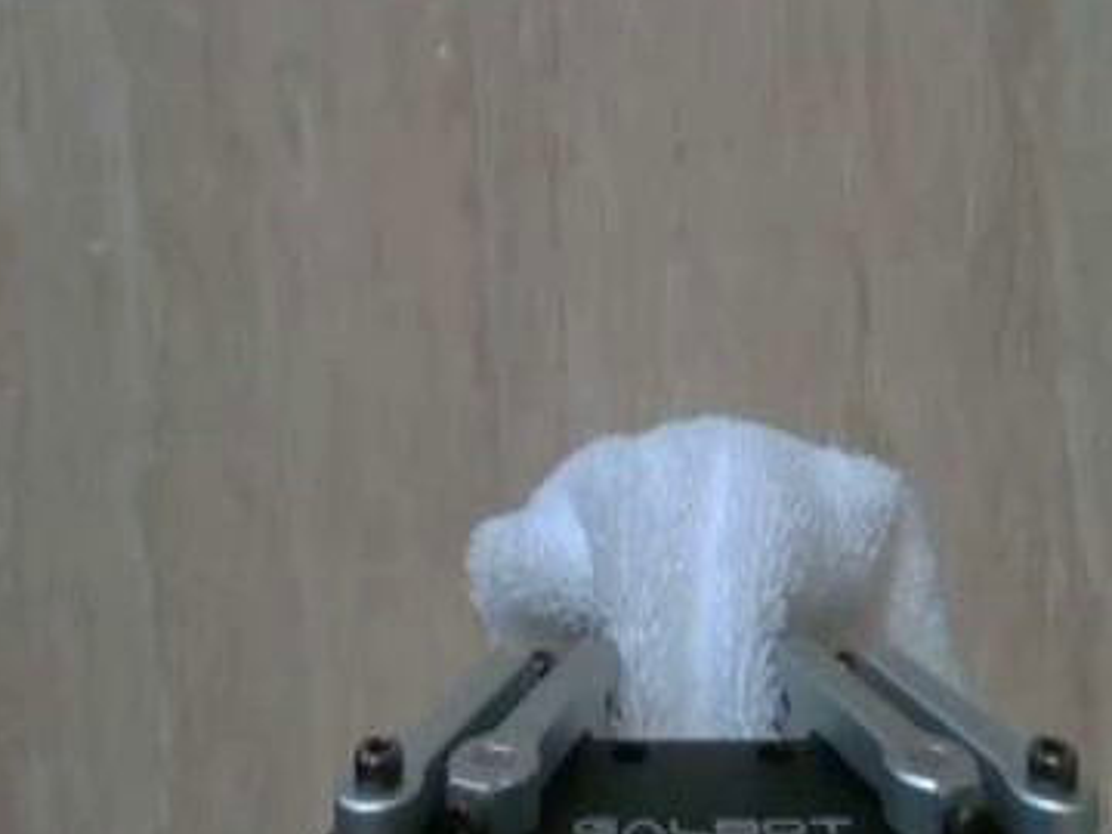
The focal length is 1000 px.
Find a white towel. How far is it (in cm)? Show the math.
Pixel: (690, 542)
Opposite edges: (493, 630), (927, 531)
Span in the image = sqrt((927 - 493)^2 + (630 - 531)^2) = 445 px
Physical span ≈ 8.6 cm
Distance from the camera = focal length * physical span / span in the image = 1000 * 8.6 / 445 = 19.3 cm
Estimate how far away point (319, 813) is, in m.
0.28
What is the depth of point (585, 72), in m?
0.29
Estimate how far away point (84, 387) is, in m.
0.28
